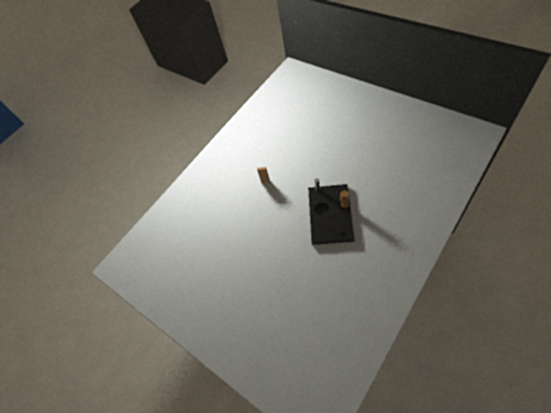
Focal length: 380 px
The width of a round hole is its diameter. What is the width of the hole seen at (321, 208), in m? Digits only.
0.045
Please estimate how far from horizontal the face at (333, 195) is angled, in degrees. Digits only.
0
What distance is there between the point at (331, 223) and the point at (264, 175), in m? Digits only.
0.265
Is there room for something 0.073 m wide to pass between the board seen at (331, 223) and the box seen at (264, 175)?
yes
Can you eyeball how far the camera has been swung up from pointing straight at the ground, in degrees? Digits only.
32
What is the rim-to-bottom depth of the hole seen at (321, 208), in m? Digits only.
0.015
